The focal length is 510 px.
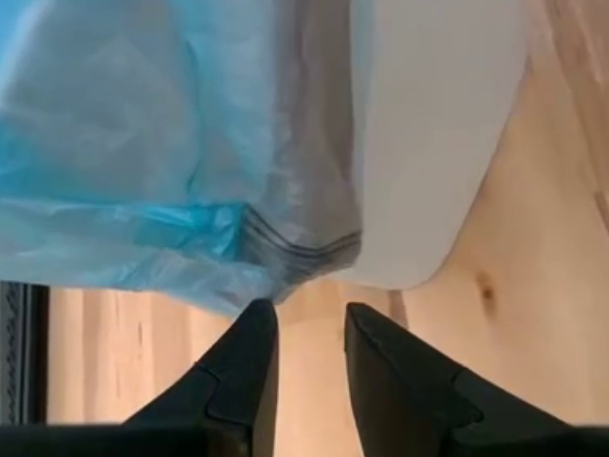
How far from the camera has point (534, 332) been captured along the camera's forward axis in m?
0.290

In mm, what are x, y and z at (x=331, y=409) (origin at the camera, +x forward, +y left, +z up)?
(335, -17, -120)

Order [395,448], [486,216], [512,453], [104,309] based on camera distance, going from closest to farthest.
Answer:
[512,453], [395,448], [486,216], [104,309]

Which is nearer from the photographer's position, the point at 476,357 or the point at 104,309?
the point at 476,357

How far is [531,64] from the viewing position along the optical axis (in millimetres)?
325

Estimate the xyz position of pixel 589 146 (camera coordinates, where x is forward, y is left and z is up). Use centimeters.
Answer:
(29.9, -16.2, 4.7)

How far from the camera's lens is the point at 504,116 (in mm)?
325

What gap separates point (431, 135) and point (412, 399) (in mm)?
296

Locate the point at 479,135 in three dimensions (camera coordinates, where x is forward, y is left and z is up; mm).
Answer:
(329, -110, 59)

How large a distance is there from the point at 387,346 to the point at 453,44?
1.033 ft

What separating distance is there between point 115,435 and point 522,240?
30.4 cm

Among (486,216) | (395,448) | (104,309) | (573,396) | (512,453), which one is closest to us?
(512,453)

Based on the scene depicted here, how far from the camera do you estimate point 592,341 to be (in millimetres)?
277

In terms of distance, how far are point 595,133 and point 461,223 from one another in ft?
0.289

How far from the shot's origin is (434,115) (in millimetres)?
345

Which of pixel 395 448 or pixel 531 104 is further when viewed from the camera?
pixel 531 104

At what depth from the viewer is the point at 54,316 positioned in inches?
19.30

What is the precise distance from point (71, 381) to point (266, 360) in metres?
0.454

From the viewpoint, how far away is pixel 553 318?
0.287 meters

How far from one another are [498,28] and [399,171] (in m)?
0.110

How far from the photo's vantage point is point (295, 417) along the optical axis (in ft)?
1.133

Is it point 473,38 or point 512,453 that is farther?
point 473,38

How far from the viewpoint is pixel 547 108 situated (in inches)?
12.38
